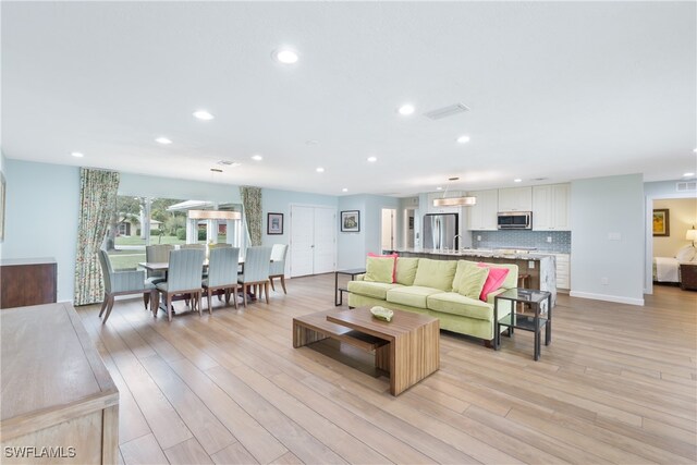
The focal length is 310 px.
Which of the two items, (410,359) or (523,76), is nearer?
(523,76)

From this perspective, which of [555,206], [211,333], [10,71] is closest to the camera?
[10,71]

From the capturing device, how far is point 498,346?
346cm

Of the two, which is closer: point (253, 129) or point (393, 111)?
point (393, 111)

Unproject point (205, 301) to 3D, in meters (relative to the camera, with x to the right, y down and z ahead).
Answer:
(-2.71, 1.30, 5.92)

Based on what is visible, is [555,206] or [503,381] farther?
[555,206]

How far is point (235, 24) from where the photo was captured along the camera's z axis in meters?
1.58

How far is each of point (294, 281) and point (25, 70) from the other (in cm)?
638

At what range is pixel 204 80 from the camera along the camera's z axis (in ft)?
7.12

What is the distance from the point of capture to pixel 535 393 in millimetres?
2531

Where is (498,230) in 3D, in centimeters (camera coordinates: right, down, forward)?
(370, -5, 774)

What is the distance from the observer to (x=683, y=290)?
689 centimetres

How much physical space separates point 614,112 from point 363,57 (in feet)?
7.78

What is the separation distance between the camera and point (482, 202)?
25.7ft

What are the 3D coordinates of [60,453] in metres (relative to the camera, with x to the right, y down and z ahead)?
(-0.69, 0.53, 0.75)

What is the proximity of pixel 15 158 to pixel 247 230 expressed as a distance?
3.96 metres

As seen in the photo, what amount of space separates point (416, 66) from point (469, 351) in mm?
2891

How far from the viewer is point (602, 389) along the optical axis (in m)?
2.60

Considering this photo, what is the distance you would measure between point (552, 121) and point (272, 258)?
5.47m

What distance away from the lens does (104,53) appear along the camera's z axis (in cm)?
184

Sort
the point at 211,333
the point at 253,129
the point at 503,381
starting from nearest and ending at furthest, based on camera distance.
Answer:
1. the point at 503,381
2. the point at 253,129
3. the point at 211,333

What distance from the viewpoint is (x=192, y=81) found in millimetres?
2182

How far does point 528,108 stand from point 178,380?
3.81 m
